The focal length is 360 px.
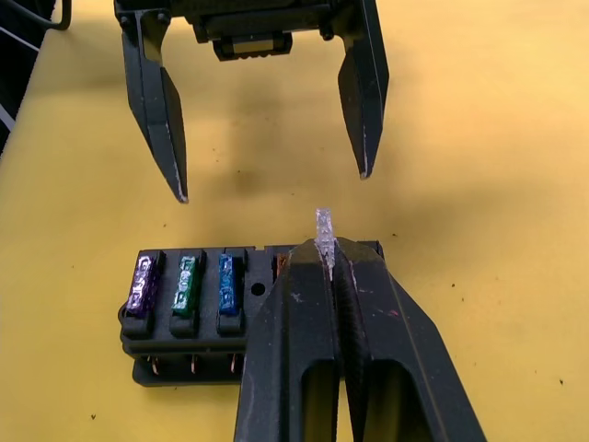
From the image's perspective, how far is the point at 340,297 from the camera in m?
0.077

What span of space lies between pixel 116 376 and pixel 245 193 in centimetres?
9.1

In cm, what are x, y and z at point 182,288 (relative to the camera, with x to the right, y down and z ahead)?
(-3.9, 2.3, 12.1)

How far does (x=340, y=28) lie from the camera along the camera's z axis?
155 millimetres

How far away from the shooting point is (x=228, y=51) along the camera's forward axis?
0.518ft

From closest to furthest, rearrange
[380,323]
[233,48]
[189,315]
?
1. [380,323]
2. [189,315]
3. [233,48]

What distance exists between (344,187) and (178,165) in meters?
0.077

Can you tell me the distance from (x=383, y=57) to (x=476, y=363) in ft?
0.395

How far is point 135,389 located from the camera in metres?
0.131

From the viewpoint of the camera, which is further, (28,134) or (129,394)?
(28,134)

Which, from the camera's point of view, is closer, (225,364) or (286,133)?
(225,364)

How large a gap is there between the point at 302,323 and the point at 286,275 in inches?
0.57

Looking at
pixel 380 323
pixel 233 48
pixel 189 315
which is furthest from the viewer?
pixel 233 48

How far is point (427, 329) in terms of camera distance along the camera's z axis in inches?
2.59

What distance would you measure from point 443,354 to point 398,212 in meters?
0.107

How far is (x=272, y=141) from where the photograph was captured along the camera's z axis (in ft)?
0.619

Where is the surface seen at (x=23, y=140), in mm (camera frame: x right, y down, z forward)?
(-154, -45, 199)

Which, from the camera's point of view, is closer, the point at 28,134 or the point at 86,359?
the point at 86,359

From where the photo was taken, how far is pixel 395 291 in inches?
2.80

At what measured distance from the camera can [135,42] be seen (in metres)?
0.133

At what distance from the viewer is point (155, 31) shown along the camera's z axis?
141mm

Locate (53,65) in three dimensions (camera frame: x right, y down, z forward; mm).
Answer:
(-161, -101, 234)

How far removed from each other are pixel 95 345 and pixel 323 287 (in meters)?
0.114
